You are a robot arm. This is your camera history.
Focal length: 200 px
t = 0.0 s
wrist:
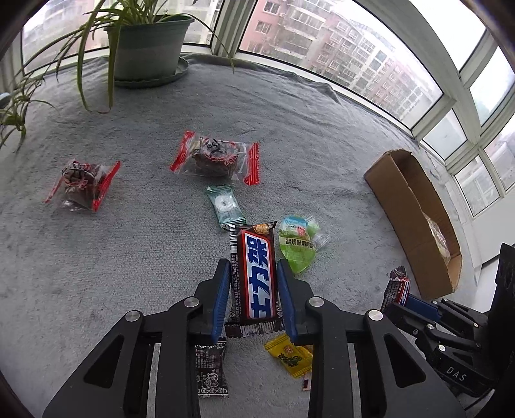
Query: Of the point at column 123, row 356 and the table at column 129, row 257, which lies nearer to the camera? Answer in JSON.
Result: {"answer": "point at column 123, row 356"}
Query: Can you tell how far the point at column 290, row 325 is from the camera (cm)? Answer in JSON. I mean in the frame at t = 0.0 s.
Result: {"answer_cm": 7.2}
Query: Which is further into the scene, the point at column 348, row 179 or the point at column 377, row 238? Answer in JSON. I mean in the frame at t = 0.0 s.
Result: {"answer": "point at column 348, row 179"}
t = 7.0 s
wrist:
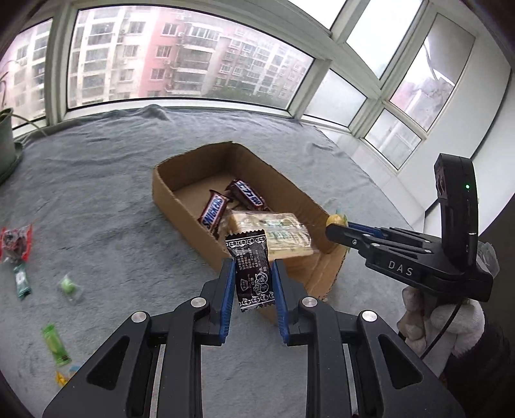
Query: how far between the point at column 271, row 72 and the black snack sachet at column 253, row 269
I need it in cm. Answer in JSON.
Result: {"answer_cm": 73.1}
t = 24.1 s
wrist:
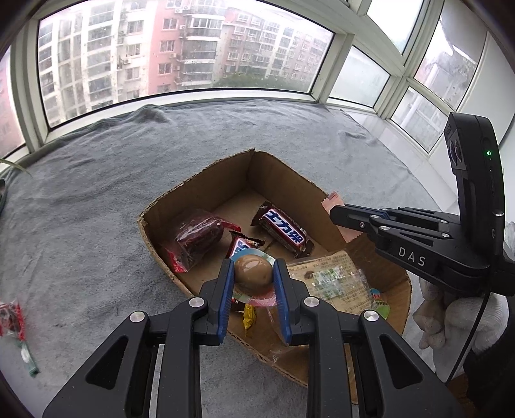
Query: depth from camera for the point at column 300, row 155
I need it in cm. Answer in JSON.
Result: {"answer_cm": 37.4}
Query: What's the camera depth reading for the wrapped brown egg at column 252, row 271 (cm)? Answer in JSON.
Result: {"answer_cm": 11.2}
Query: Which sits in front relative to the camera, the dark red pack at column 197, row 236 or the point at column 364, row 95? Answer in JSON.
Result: {"answer": "dark red pack at column 197, row 236"}
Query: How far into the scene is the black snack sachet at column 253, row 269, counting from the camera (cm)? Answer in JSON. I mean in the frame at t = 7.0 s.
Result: {"answer_cm": 11.6}
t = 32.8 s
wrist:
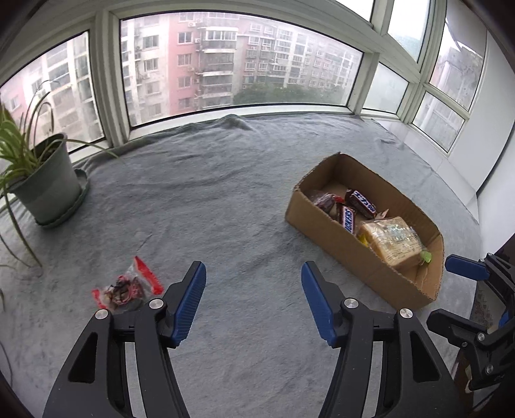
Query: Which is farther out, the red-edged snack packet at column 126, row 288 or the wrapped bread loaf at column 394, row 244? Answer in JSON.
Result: {"answer": "wrapped bread loaf"}
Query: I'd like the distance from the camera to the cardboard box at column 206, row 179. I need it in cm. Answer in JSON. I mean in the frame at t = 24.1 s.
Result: {"answer_cm": 20.0}
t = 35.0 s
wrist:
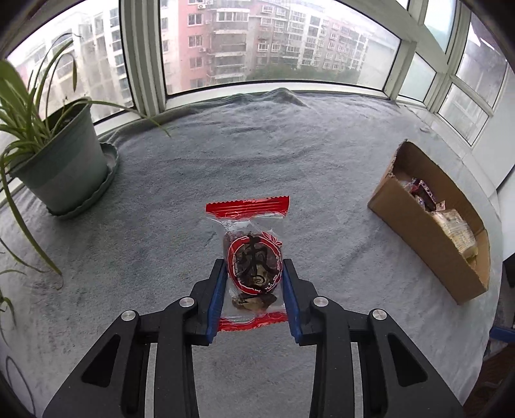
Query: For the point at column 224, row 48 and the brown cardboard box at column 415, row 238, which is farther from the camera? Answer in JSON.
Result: {"answer": "point at column 224, row 48"}
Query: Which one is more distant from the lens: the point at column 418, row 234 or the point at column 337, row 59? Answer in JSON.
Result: {"answer": "point at column 337, row 59"}
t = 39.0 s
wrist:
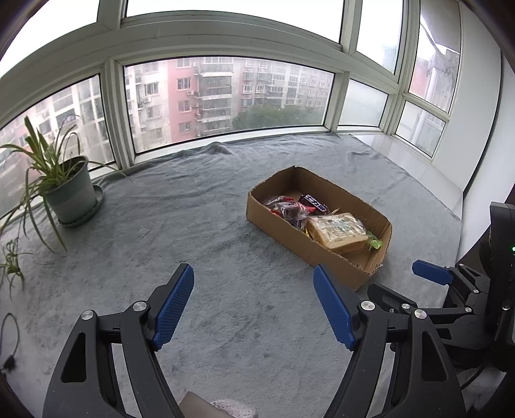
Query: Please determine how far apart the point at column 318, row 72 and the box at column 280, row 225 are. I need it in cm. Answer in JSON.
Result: {"answer_cm": 74.2}
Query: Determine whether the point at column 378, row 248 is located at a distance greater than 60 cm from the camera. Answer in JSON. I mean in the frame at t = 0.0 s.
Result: {"answer": false}
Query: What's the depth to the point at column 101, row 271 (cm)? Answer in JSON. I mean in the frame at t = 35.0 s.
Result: {"answer_cm": 16.2}
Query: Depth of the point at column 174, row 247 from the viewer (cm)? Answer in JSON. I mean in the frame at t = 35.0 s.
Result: {"answer_cm": 18.8}
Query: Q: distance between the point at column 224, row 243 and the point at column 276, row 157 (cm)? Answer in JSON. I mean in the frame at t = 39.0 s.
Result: {"answer_cm": 36.6}
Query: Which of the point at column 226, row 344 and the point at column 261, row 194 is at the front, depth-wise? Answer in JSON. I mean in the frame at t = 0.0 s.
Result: {"answer": "point at column 226, row 344"}
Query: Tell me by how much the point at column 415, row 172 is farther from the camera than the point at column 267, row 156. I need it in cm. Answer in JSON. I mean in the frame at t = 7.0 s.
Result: {"answer_cm": 49.2}
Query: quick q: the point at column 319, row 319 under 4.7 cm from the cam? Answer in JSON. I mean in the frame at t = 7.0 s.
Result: {"answer": false}
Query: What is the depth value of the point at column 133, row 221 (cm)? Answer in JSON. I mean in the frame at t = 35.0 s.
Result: {"answer_cm": 19.9}
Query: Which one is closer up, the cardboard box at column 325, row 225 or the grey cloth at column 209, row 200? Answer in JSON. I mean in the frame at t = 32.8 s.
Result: {"answer": "cardboard box"}
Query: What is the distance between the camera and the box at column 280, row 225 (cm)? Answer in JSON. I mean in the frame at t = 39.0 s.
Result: {"answer_cm": 32.4}
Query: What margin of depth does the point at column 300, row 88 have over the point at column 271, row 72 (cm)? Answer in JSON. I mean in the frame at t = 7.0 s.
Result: {"answer_cm": 11.8}
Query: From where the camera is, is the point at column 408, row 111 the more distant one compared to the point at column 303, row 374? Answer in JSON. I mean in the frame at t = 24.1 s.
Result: {"answer": true}
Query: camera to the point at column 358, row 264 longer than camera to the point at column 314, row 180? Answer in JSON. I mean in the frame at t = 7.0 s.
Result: {"answer": false}
